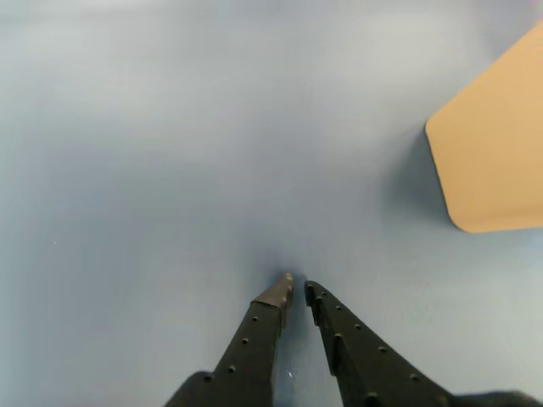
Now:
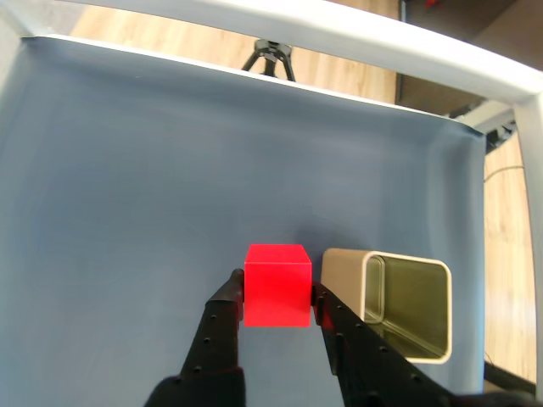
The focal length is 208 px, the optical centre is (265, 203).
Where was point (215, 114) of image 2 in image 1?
out of view
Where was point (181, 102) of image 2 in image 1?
out of view
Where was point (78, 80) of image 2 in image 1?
out of view
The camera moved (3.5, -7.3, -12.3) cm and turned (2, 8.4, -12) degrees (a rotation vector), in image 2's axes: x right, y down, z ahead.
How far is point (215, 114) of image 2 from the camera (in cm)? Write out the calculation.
In image 1: out of view, so can't triangulate
Depth by eye ≈ 22.6 cm
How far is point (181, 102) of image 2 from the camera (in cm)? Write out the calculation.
In image 1: out of view, so can't triangulate
Depth by eye ≈ 22.3 cm
